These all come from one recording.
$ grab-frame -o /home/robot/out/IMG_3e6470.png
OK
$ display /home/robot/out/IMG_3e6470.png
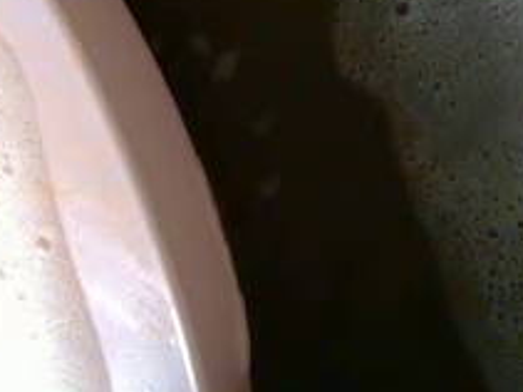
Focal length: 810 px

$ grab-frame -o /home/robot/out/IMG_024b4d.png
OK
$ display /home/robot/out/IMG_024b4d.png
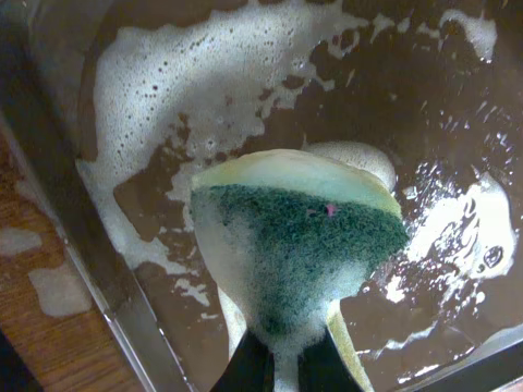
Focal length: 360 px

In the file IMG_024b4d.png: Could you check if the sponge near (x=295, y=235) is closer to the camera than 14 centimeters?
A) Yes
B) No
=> A
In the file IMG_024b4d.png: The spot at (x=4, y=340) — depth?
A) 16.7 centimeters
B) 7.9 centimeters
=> A
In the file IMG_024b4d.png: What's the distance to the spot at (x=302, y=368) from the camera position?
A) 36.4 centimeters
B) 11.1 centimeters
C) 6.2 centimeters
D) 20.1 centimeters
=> C
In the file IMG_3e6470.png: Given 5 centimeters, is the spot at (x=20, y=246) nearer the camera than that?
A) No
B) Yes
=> A
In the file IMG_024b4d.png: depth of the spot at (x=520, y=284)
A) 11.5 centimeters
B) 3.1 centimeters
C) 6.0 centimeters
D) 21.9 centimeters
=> D
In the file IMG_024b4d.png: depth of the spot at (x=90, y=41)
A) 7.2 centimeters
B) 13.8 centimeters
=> B
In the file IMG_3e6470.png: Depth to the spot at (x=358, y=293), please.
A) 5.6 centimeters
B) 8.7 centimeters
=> B
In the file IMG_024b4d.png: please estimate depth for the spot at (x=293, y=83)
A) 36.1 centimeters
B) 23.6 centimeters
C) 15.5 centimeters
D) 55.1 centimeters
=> C
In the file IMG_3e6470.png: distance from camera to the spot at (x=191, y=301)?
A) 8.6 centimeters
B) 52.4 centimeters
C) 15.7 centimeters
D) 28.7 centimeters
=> A
